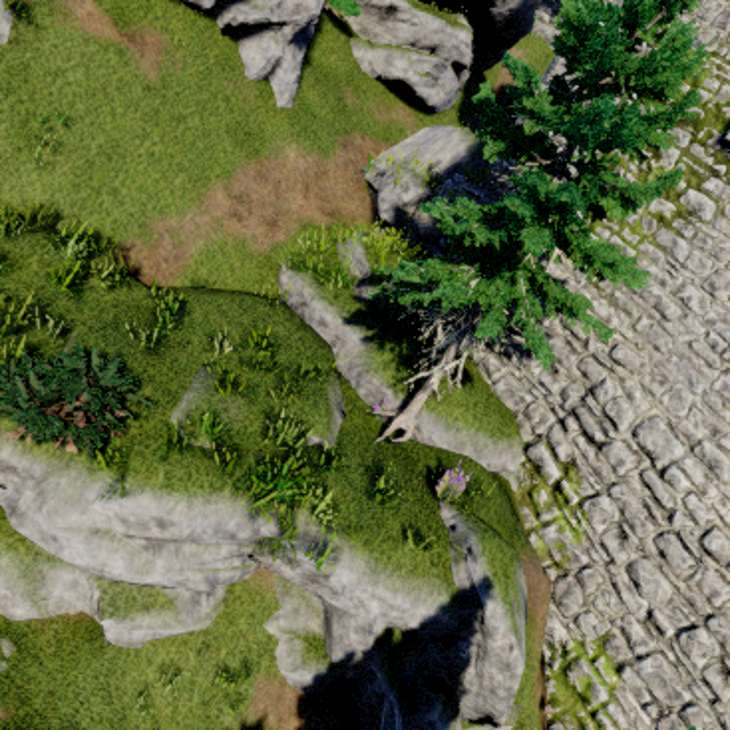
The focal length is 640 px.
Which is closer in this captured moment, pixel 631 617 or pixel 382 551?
pixel 382 551

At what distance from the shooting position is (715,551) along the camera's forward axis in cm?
1147

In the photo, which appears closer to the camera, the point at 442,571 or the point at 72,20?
the point at 442,571

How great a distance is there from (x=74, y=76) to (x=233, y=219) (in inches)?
179

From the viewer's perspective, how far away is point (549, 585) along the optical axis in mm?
12266

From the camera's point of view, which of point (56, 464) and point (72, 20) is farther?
point (72, 20)

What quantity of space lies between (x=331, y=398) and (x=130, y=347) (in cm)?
395

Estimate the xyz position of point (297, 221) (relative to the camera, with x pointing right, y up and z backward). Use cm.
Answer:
(-177, 385, -1679)

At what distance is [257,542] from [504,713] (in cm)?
492

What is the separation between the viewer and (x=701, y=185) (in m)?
12.4

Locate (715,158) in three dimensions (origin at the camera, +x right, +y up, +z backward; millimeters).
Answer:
(6980, 4136, -12171)

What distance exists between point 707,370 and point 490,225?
5.45 metres

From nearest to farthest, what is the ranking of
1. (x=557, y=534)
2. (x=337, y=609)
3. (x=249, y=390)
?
(x=337, y=609)
(x=249, y=390)
(x=557, y=534)

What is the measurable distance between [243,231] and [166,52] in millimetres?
4804

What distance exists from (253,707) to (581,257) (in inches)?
360

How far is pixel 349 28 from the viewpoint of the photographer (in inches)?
845

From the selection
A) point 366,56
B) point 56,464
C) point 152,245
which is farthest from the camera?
point 366,56

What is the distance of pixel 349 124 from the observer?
19.8 meters

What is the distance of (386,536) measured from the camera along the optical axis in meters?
10.6

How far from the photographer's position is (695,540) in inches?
460

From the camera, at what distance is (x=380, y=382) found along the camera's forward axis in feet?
45.8

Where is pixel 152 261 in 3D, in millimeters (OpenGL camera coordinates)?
(-4690, 2335, -14177)

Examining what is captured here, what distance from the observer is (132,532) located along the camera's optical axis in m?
9.65
